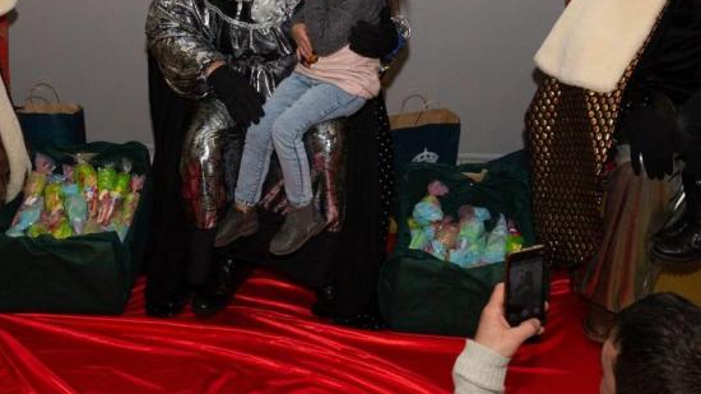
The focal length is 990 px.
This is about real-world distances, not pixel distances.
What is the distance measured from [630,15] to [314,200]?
127cm

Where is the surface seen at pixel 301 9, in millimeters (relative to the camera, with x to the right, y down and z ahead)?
(-177, -675, 3524)

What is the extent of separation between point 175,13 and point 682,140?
5.90ft

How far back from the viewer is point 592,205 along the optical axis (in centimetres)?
367

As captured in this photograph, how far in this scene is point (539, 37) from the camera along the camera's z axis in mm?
4688

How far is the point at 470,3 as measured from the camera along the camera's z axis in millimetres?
4575

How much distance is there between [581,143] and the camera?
3.64 metres

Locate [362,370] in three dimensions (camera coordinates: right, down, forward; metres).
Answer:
(0.04, 0.61, 3.53)

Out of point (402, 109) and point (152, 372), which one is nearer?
point (152, 372)

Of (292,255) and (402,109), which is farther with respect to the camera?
(402,109)

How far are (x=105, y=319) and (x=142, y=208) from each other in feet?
1.50

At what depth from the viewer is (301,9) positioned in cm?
352

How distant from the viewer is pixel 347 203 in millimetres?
3599

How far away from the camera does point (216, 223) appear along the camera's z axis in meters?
3.54

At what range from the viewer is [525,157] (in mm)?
4233

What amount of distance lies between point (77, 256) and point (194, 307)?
1.59 ft

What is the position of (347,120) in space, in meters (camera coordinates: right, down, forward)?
(-0.01, -0.27, 3.52)

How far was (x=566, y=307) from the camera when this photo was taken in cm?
397

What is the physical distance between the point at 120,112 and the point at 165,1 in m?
1.46

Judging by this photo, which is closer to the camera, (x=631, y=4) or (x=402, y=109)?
(x=631, y=4)

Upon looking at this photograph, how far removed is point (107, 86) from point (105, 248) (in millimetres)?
1416
